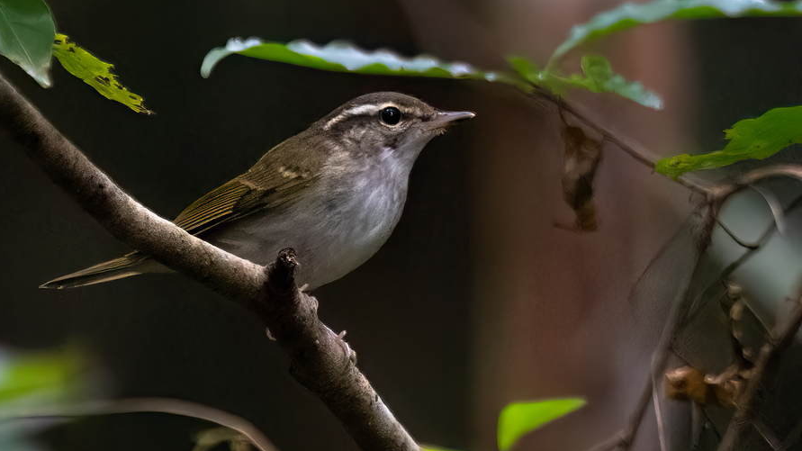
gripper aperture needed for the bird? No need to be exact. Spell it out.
Four centimetres.
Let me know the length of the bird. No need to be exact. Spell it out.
Fourteen centimetres.
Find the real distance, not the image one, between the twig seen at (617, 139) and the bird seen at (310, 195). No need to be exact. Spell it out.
Nine centimetres.
